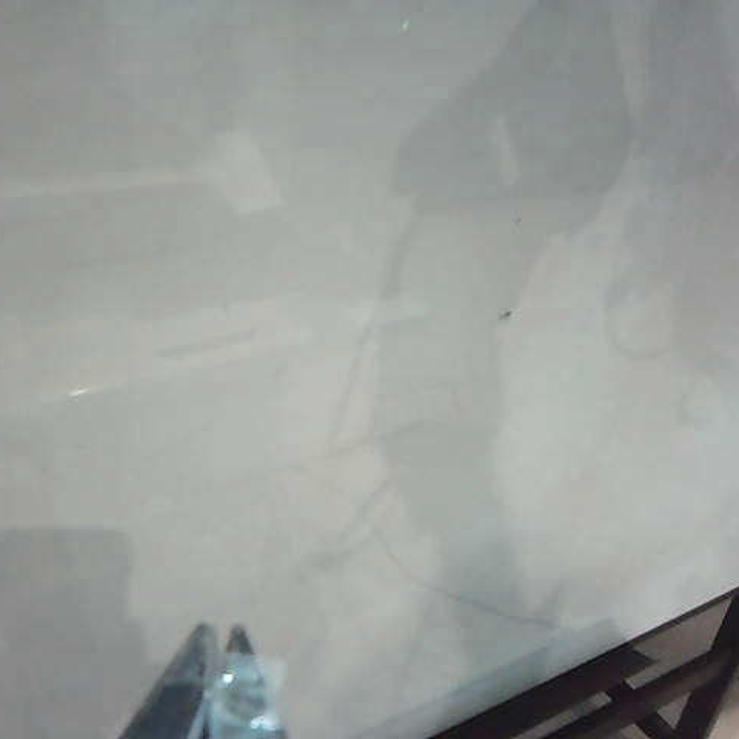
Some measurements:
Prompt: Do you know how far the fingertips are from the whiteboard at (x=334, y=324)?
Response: roughly 33.1 centimeters

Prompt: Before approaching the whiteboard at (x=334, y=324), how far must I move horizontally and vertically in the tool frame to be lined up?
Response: 3.4 centimeters right; 9.8 centimeters down

